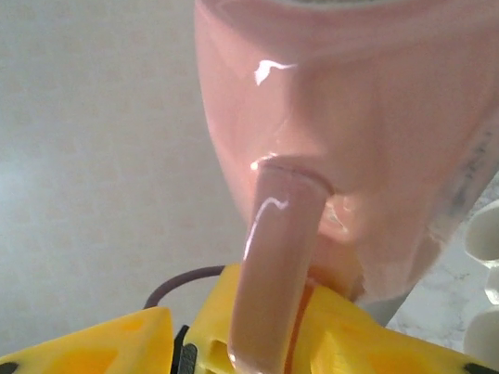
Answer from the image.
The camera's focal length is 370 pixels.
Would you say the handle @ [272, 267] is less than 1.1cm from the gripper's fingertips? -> no
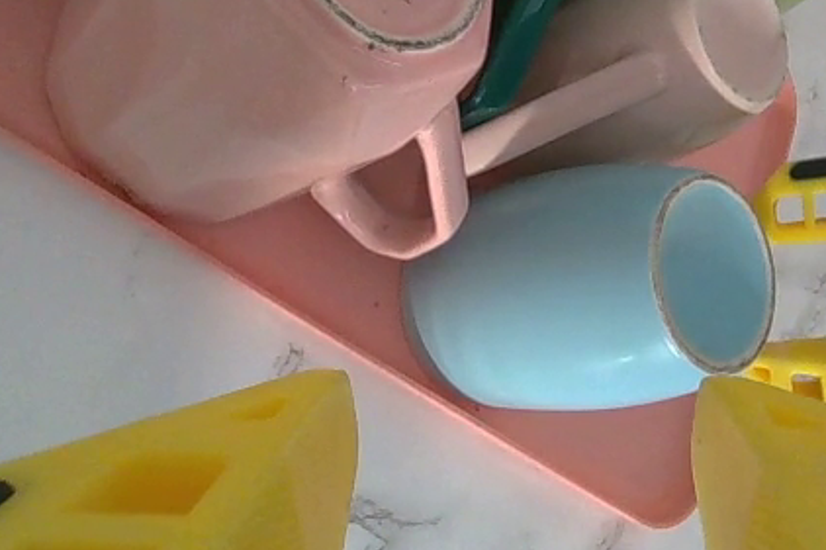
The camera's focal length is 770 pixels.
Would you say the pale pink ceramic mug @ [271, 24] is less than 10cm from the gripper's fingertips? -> yes
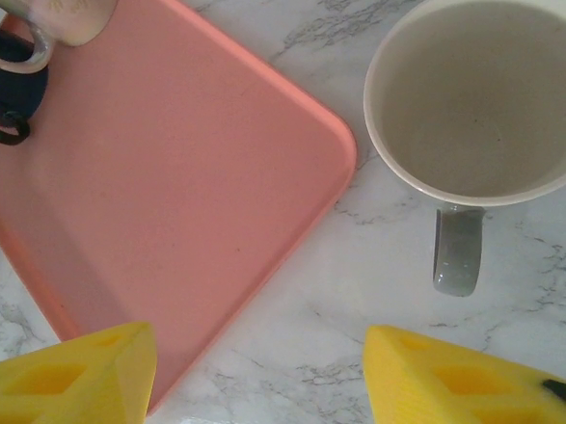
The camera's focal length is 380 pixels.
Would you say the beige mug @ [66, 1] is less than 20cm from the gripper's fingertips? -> no
